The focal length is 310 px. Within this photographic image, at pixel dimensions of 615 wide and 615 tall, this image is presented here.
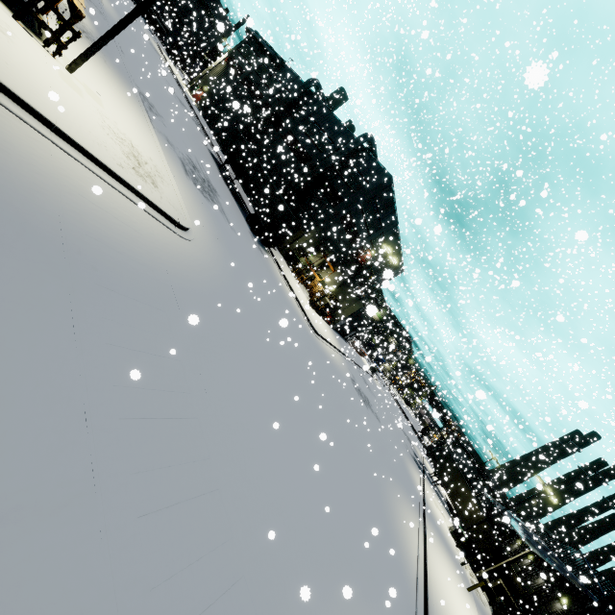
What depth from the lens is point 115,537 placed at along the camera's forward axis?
12.4ft

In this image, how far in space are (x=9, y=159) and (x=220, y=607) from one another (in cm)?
856

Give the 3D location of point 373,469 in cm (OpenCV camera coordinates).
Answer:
(374, 921, 1748)

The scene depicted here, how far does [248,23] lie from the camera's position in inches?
267

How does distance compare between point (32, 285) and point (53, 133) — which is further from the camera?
point (53, 133)

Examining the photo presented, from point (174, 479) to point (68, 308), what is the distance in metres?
3.31

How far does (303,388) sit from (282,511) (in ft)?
23.5

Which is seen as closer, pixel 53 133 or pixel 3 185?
pixel 3 185

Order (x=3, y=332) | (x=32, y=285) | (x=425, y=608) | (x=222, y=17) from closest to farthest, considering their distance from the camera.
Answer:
(x=3, y=332) < (x=32, y=285) < (x=425, y=608) < (x=222, y=17)

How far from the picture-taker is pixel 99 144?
9.12 meters

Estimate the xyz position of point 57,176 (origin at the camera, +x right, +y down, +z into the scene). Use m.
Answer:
(-5.61, -2.94, 6.89)

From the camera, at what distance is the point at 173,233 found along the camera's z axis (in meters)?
11.0

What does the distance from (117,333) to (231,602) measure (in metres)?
4.78

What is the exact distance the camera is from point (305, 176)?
3544 centimetres

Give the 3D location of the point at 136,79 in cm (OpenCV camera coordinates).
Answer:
(-1160, -1552, 2091)

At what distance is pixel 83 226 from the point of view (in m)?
6.70

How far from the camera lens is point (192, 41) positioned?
67750 mm

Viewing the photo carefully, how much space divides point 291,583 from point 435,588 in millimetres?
12372

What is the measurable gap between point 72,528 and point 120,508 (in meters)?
0.62

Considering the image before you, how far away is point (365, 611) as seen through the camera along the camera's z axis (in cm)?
800

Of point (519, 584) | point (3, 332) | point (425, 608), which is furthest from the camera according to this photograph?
point (519, 584)

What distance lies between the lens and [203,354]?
26.6ft

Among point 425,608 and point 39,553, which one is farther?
point 425,608
